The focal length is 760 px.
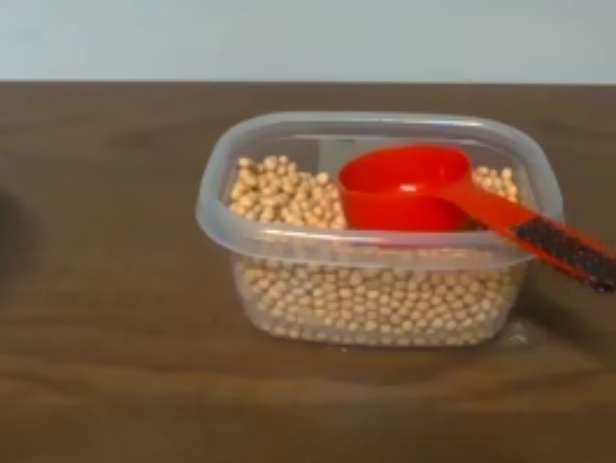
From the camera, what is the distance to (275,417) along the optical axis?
0.32 meters

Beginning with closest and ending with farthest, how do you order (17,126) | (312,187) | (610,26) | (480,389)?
(480,389), (312,187), (17,126), (610,26)

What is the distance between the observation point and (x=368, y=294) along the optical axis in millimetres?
325

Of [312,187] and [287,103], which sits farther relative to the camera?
[287,103]

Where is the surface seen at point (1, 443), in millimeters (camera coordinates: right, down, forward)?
(-126, 87, 314)

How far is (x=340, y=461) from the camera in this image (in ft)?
0.99

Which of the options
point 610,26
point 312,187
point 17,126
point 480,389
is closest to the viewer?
point 480,389

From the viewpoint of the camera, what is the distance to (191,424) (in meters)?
0.32

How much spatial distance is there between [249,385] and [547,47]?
0.41 m

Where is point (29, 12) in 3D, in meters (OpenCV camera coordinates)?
(-0.219, -0.172, 0.588)

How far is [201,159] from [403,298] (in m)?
0.23

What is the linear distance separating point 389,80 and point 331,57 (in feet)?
0.17

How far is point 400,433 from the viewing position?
31.2cm

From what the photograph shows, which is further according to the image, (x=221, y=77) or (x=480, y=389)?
(x=221, y=77)

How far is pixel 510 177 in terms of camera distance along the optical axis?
0.37 m

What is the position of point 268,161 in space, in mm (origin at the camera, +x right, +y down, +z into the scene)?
(-19, -35, 376)

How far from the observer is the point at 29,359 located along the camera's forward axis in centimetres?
35.3

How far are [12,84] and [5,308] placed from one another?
11.74 inches

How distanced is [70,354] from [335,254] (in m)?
0.14

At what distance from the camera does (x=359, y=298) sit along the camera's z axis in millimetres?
328

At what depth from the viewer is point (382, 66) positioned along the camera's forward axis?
2.012ft

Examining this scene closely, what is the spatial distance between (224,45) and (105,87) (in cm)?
10.2

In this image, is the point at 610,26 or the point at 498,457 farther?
the point at 610,26
